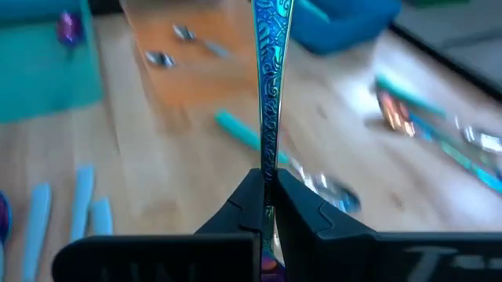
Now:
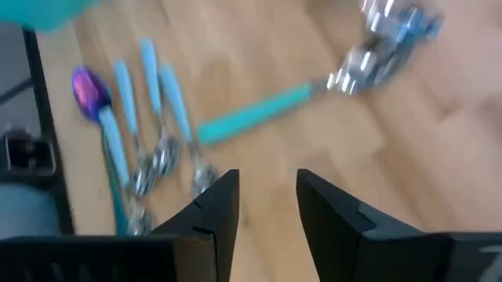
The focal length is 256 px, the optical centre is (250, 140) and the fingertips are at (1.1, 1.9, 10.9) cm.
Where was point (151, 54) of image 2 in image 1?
[88, 184]
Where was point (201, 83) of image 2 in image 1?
[139, 221]
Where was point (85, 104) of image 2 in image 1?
out of view
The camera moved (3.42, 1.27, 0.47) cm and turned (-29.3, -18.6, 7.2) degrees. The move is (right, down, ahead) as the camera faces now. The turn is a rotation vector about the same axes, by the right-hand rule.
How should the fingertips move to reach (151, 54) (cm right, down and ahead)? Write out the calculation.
Same point in image 1: (88, 184)
Lens distortion: small
Without the rotation = (88, 184) rotated by (29.3, 18.6, -7.2) degrees = (184, 65)
Disparity in x = 184 - 151 = 33 px
Pixels from centre = 184 - 250 = -66 px
Depth = (focal length * move right - pixels from centre * move ahead) / disparity = (256 * 3.42 - (-66) * 0.47) / 33 = (875.52 - (-31.02)) / 33 = 906.54 / 33 = 27.5 cm
Right of the camera ≈ -10.7 cm
Down from the camera ≈ -9.4 cm
Offset = (right, down, depth) - fingertips = (-10.7, -9.4, 27.5) - (1.1, 1.9, 10.9) = (-11.8, -11.3, 16.6) cm
Between the fingers? no
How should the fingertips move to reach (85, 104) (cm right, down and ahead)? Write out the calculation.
Same point in image 1: out of view, so can't triangulate
Estimated depth ≈ 27.9 cm
Right of the camera ≈ -18.2 cm
Down from the camera ≈ -4.0 cm
Offset = (right, down, depth) - fingertips = (-18.2, -4.0, 27.9) - (1.1, 1.9, 10.9) = (-19.3, -5.9, 17.0) cm
Between the fingers? no
